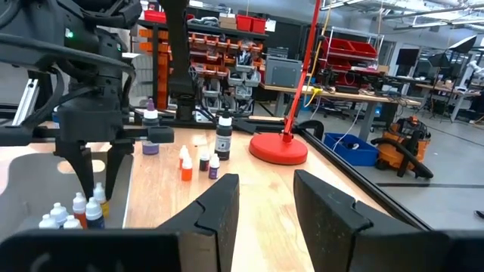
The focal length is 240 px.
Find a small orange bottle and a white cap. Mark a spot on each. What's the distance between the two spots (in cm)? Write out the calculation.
Small orange bottle: pixel (187, 166), depth ≈ 44.1 cm
White cap: pixel (93, 207), depth ≈ 29.2 cm
Offset in the image plane ≈ 8.6 cm
Depth offset = 44.1 - 29.2 = 14.9 cm
Distance = √(offset in the image plane² + depth offset²) = √(8.6² + 14.9²) = 17.2 cm
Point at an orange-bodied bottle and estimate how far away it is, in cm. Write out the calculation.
Position in the image: (79, 199)
Edges: (78, 192), (80, 220)
Span in pixels = √((80 - 78)² + (220 - 192)²) = 28 px
True span ≈ 3.5 cm
Distance from the camera = focal length × true span / span in pixels = 240 × 3.5 / 28 = 30.0 cm
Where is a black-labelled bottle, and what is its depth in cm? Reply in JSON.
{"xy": [224, 127], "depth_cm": 52.1}
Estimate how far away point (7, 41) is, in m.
0.19
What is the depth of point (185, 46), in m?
0.59
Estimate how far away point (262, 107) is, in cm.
299.9
